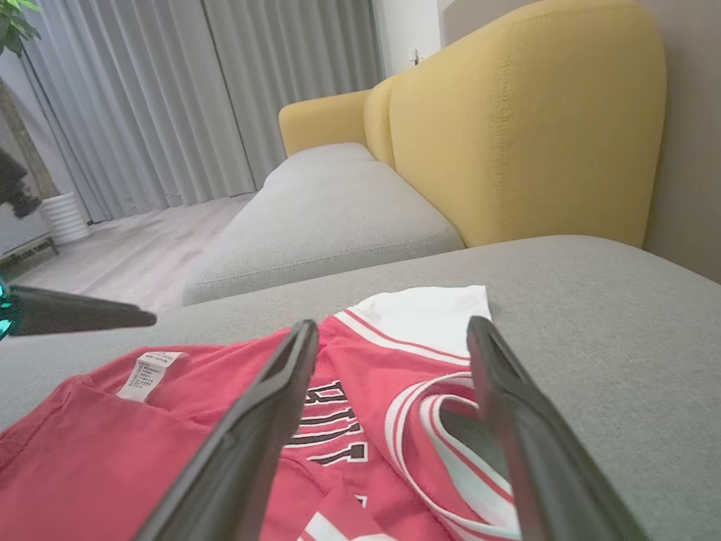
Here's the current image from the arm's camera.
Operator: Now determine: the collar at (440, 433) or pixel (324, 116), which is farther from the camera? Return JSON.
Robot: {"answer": "pixel (324, 116)"}
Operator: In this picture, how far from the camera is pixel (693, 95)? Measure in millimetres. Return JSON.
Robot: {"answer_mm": 534}
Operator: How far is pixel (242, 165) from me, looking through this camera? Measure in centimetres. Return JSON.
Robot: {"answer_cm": 386.4}
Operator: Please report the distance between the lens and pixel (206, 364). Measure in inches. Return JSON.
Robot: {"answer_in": 12.8}
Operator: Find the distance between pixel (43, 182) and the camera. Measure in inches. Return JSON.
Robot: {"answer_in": 122.3}
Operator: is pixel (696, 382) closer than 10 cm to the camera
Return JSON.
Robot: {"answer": false}
